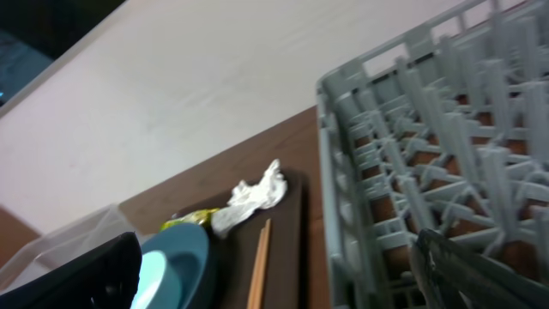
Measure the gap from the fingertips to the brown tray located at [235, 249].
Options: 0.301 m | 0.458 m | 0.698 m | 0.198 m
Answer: 0.301 m
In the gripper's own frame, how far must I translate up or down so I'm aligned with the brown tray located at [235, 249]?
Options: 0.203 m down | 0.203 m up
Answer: 0.203 m down
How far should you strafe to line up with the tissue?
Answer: 0.016 m to the left
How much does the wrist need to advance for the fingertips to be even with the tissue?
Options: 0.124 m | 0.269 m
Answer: 0.269 m
